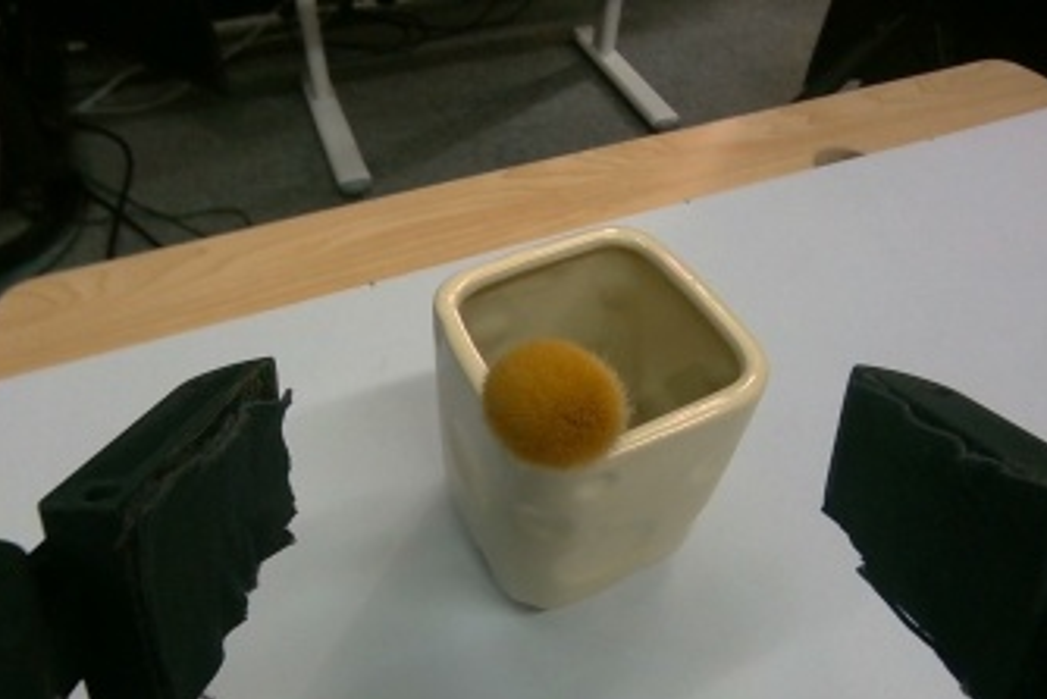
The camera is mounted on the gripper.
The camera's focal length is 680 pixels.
Measure the width of the ball from the image. (in centimetres) Return JSON.
Answer:
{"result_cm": 2.8}
For this image, determine the depth of the ball. (in centimetres) Return JSON.
Answer:
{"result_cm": 13.1}
Camera-to-cup range (centimetres)? Return JSON.
Answer:
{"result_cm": 18.8}
